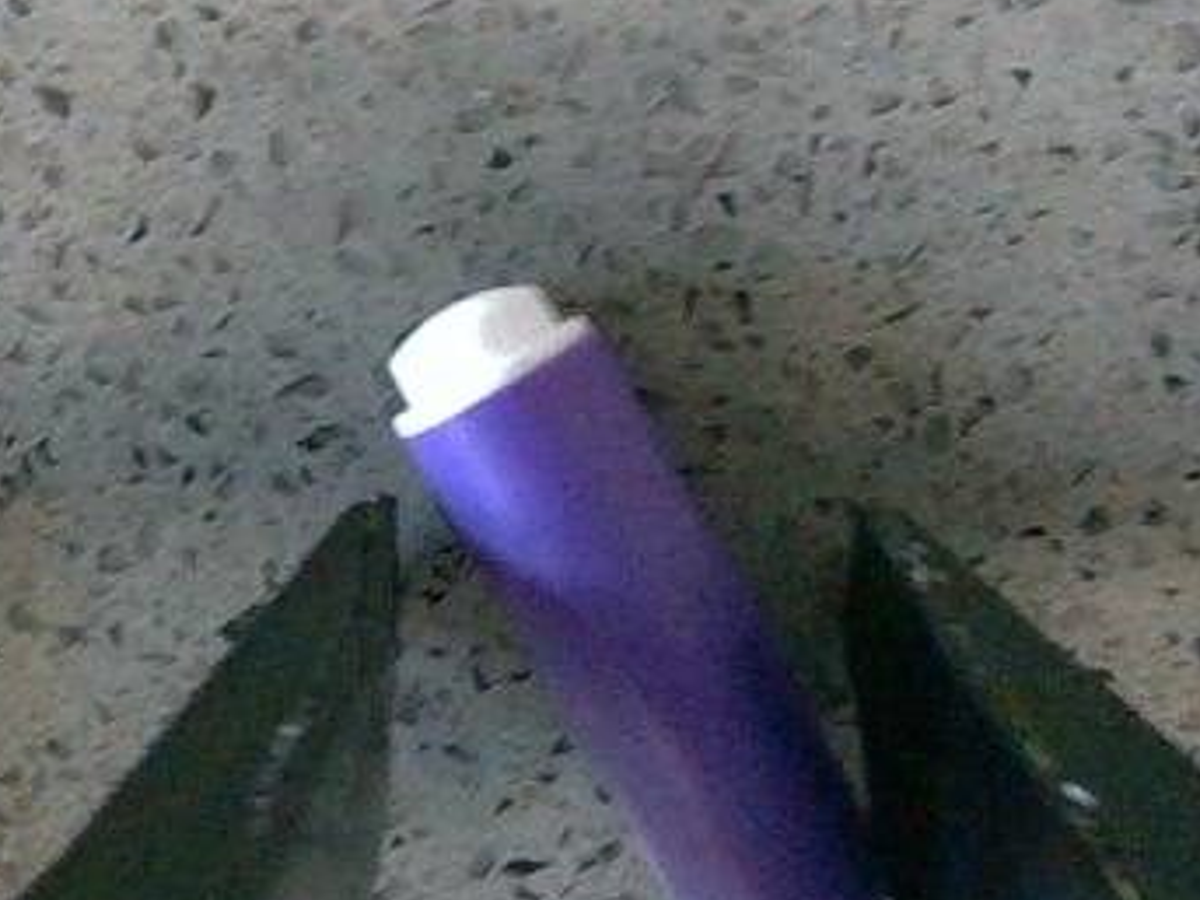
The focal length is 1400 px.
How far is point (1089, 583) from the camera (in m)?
0.10
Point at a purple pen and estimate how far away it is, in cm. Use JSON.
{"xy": [530, 435], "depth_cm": 9.2}
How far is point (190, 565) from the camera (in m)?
0.10
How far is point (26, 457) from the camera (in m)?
0.10
